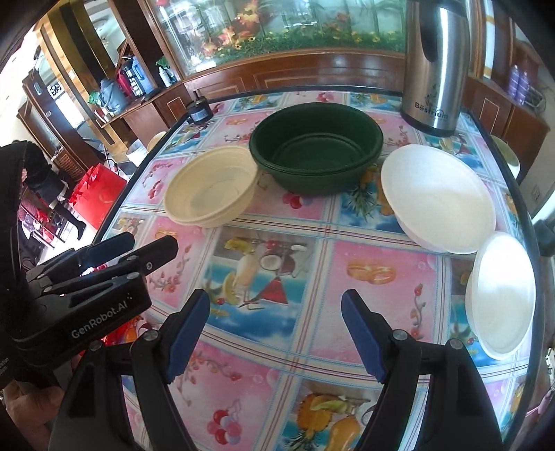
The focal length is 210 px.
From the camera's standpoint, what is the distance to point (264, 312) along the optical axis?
20.9cm

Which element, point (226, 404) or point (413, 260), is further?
point (413, 260)

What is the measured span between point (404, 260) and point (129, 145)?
2.325 metres

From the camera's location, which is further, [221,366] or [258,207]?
[258,207]

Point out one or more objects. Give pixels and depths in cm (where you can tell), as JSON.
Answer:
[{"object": "smaller white bowl", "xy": [499, 295]}, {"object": "larger white bowl", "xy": [437, 194], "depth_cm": 22.3}]

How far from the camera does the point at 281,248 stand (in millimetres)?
241

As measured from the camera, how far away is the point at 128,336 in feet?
0.734

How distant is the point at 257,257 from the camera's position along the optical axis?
0.796 ft

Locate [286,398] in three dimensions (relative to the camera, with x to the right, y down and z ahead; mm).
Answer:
(11, 155, 159)

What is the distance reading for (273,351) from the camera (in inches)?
7.36

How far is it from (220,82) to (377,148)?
1.244 meters

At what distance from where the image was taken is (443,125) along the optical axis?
25.3 centimetres

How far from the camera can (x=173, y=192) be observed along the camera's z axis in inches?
11.01

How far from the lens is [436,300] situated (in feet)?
0.549

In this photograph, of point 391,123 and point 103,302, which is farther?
point 391,123

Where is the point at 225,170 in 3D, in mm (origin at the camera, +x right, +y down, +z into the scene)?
(-78, -101, 317)

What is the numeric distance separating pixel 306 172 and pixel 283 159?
12.2 centimetres

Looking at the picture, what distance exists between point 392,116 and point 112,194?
2.737 feet
